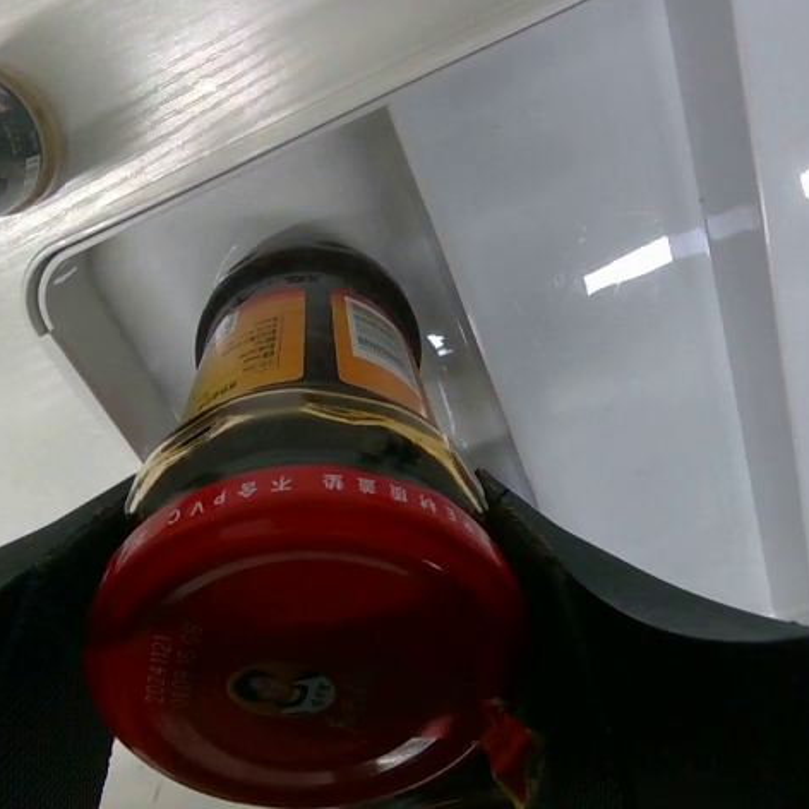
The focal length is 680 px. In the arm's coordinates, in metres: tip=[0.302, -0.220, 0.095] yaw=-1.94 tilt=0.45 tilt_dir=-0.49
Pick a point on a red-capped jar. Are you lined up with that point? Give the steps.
Red-capped jar: pixel (307, 628)
Where the gripper would land: (312, 479)
Gap right in the picture ≈ -0.002 m
Gap up in the picture ≈ 0.012 m, after correcting for the viewing angle (in raw pixels, the point is below the landing spot)
Picture right, in the arm's axes = (cos(yaw), sin(yaw)) = (cos(-1.94), sin(-1.94)) = (-0.361, -0.933)
Picture up, in the arm's axes = (-sin(yaw), cos(yaw)) = (0.933, -0.361)
Move = gap right × picture right + gap up × picture up = -0.002 × (-0.361, -0.933) + 0.012 × (0.933, -0.361) = (0.012, -0.002) m
Target = tip + move = (0.302, -0.220) + (0.012, -0.002) = (0.314, -0.222) m
Length of the move = √(0.012² + (-0.002)²) = 0.012 m
Lined up (within 0.02 m)? 0.012 < 0.02, so yes
